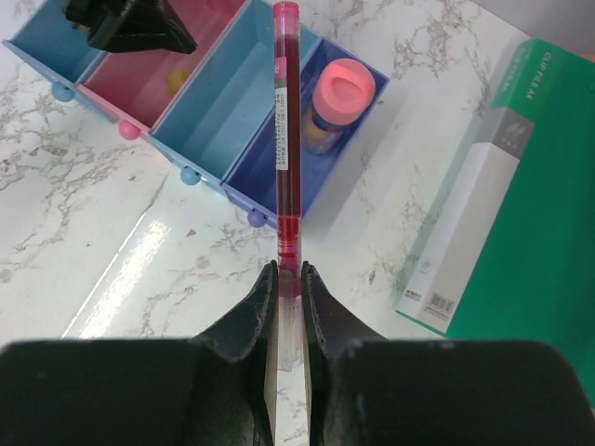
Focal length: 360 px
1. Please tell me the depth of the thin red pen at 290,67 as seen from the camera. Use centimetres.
The depth is 12.8 centimetres.
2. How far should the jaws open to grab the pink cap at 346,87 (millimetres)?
41 millimetres wide.
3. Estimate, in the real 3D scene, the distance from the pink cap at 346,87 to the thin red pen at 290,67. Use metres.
It's about 0.144 metres.
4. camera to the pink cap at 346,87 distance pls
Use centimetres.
Its depth is about 26.1 centimetres.
